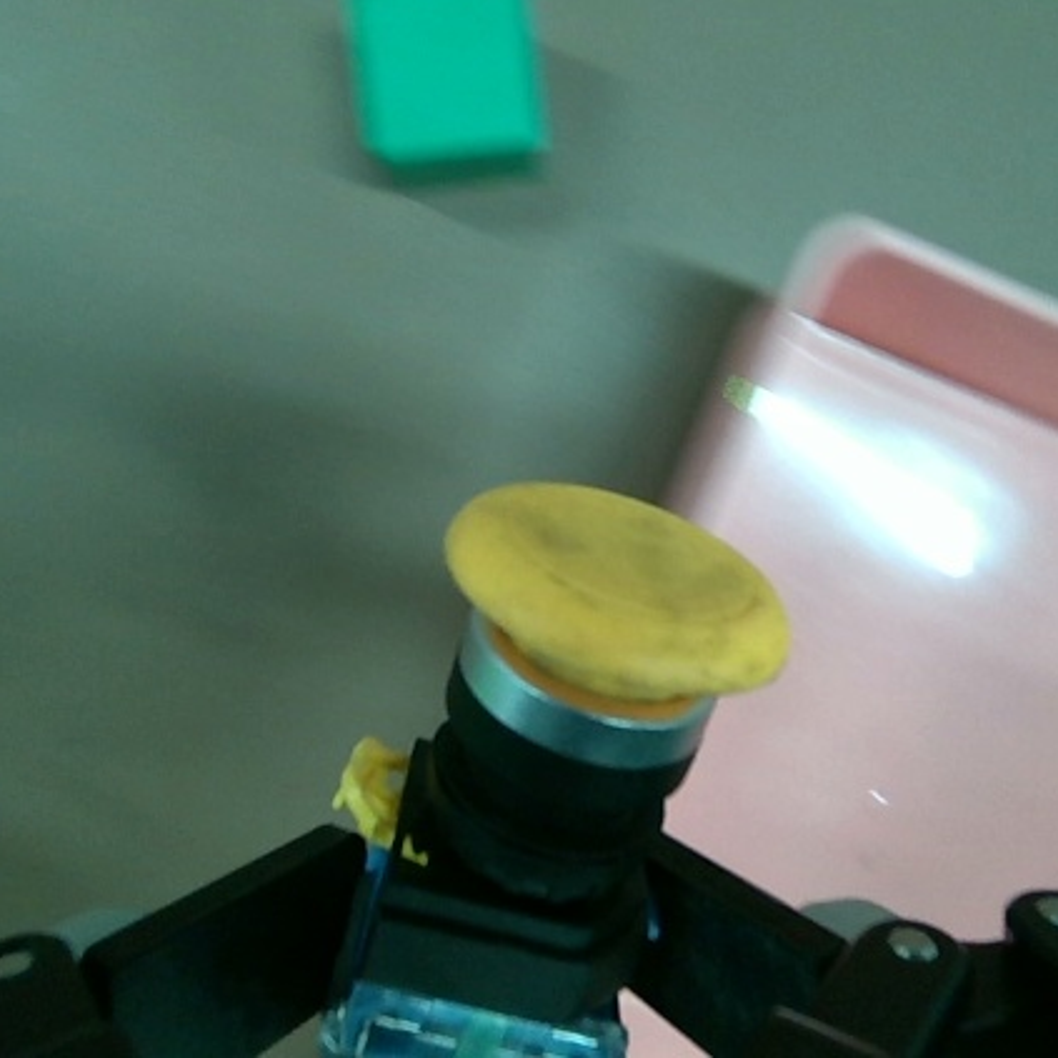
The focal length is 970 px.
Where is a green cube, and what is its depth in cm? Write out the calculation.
Location: (443, 46)
Edge pixels: (357, 85), (538, 64)
Size in pixels = √((538 − 357)² + (85 − 64)²) = 182 px
True size ≈ 5.3 cm
Depth = focal length × true size ÷ size in pixels = 970 × 5.3 ÷ 182 = 28.2 cm
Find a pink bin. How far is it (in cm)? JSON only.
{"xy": [1056, 551], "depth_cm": 34.2}
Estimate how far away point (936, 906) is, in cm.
35.1
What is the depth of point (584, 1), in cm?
32.5
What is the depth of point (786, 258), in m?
0.333
